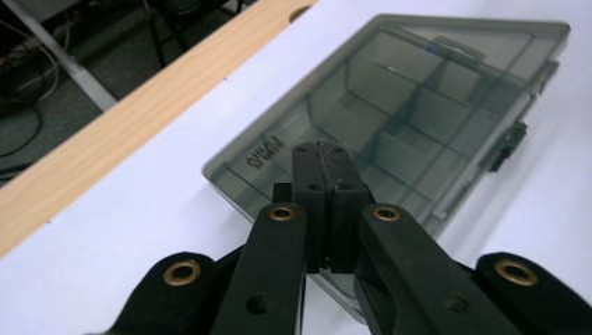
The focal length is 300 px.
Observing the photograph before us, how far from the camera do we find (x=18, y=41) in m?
1.409

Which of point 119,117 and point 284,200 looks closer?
point 284,200

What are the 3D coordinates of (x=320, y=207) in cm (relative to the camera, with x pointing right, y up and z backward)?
(0.7, -1.1, -8.3)

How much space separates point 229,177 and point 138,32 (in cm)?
164.2

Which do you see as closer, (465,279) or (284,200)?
(465,279)

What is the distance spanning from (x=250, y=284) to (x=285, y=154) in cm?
15.8

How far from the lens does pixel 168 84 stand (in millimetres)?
347

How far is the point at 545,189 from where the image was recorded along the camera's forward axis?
0.695ft

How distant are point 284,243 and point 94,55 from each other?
177.1 centimetres

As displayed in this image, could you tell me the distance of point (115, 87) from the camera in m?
1.316

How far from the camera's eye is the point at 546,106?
0.245 metres

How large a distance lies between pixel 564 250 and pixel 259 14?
0.391 metres

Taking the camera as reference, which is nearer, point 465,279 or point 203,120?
point 465,279

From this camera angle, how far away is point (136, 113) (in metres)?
0.330

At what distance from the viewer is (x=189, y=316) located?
5.1 cm

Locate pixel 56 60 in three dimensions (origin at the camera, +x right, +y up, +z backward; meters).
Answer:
(-1.136, 0.508, -1.425)

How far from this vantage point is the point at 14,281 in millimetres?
226

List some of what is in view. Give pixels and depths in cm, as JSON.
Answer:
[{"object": "box", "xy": [433, 105], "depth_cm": 21.8}]
